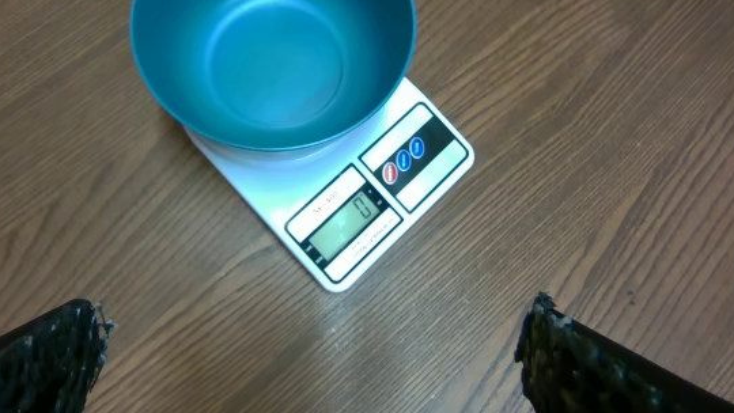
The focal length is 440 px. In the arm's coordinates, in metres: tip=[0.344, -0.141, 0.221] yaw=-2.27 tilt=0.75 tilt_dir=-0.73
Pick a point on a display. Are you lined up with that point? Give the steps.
Display: pixel (330, 238)
Spot straight below the gripper: (304, 309)
Gap right in the image ≈ 0.018 m
Gap up in the image ≈ 0.048 m
Image right, in the arm's axes = (cos(yaw), sin(yaw)) = (cos(-2.27), sin(-2.27)) = (-0.644, -0.765)
Image up, in the arm's axes = (-sin(yaw), cos(yaw)) = (0.765, -0.644)
Move = gap right × image right + gap up × image up = 0.018 × (-0.644, -0.765) + 0.048 × (0.765, -0.644) = (0.025, -0.045) m
Goal = tip + move = (0.344, -0.141) + (0.025, -0.045) = (0.369, -0.186) m
Distance to move = √(0.025² + (-0.045)²) = 0.051 m
Lined up (within 0.02 m)? 0.051 ≥ 0.02, so no
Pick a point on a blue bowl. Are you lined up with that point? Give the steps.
Blue bowl: pixel (273, 16)
Spot straight below the gripper: (304, 309)
Gap right in the image ≈ -0.025 m
Gap up in the image ≈ 0.205 m
Image right, in the arm's axes = (cos(yaw), sin(yaw)) = (cos(-2.27), sin(-2.27)) = (-0.644, -0.765)
Image up, in the arm's axes = (-sin(yaw), cos(yaw)) = (0.765, -0.644)
Move = gap right × image right + gap up × image up = -0.025 × (-0.644, -0.765) + 0.205 × (0.765, -0.644) = (0.173, -0.113) m
Goal = tip + move = (0.344, -0.141) + (0.173, -0.113) = (0.517, -0.254) m
Distance to move = √(0.173² + (-0.113)²) = 0.207 m
Lined up (within 0.02 m)? 0.207 ≥ 0.02, so no
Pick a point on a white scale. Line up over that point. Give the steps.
White scale: pixel (339, 194)
Spot straight below the gripper: (304, 309)
Gap right in the image ≈ 0.024 m
Gap up in the image ≈ 0.077 m
Image right, in the arm's axes = (cos(yaw), sin(yaw)) = (cos(-2.27), sin(-2.27)) = (-0.644, -0.765)
Image up, in the arm's axes = (-sin(yaw), cos(yaw)) = (0.765, -0.644)
Move = gap right × image right + gap up × image up = 0.024 × (-0.644, -0.765) + 0.077 × (0.765, -0.644) = (0.043, -0.068) m
Goal = tip + move = (0.344, -0.141) + (0.043, -0.068) = (0.387, -0.209) m
Distance to move = √(0.043² + (-0.068)²) = 0.080 m
Lined up before the move (within 0.02 m)? 0.080 ≥ 0.02, so no
